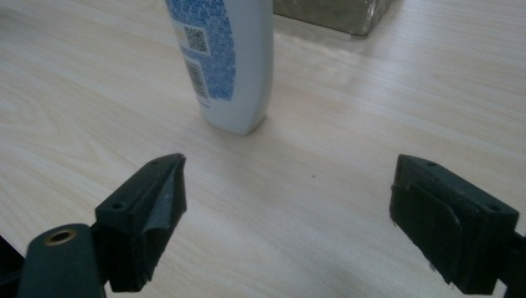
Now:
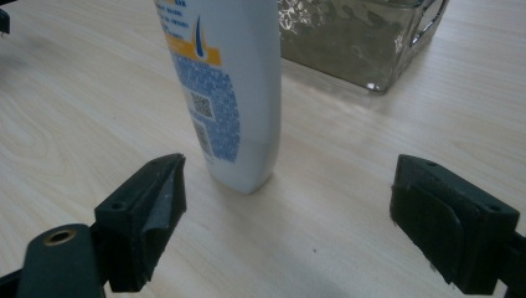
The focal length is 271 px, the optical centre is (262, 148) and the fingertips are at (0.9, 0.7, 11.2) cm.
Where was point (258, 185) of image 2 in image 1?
[253, 127]
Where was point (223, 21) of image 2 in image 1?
out of view
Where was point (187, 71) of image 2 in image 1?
[180, 1]
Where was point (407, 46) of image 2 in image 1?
out of view
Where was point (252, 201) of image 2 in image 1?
[249, 141]
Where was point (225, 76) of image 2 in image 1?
[219, 1]
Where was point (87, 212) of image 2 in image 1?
[89, 168]
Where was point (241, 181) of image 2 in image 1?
[237, 124]
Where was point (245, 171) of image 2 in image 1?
[240, 116]
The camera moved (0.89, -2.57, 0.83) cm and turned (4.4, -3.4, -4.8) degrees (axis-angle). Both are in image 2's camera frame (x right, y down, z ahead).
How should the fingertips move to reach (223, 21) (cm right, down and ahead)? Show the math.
Match in image 1: out of view, so can't triangulate
Depth by eye ≈ 9.7 cm
Right of the camera = (x - centre x) * depth / focal length = (223 - 262) * 9.7 / 271 = -1.4 cm
Down from the camera = (y - centre y) * depth / focal length = (21 - 148) * 9.7 / 271 = -4.5 cm
From the fingertips = (right, down, depth) - fingertips = (-1.4, -4.5, 9.7) - (0.9, 0.7, 11.2) = (-2.3, -5.2, -1.5) cm
Would closing now pinch that exact spot? no
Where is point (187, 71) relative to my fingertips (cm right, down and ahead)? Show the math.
Match in image 1: (180, 1)
Lens distortion: small
Without the rotation = (180, 1) rotated by (-4.4, 3.4, 4.8) degrees = (211, 23)
Shift in y = 23 - 71 = -48 px
Pixels from centre = 23 - 148 = -125 px
Depth = (focal length * move down - pixels from centre * move ahead) / shift = (271 * (-2.57) - (-125) * 0.83) / (-48) = (-696.47 - (-103.75)) / (-48) = -592.72 / (-48) = 12.3 cm
Right of the camera = (x - centre x) * depth / focal length = (187 - 262) * 12.3 / 271 = -3.4 cm
Down from the camera = (y - centre y) * depth / focal length = (71 - 148) * 12.3 / 271 = -3.5 cm
From the fingertips = (right, down, depth) - fingertips = (-3.4, -3.5, 12.3) - (0.9, 0.7, 11.2) = (-4.3, -4.2, 1.1) cm
Would closing now pinch that exact spot? no
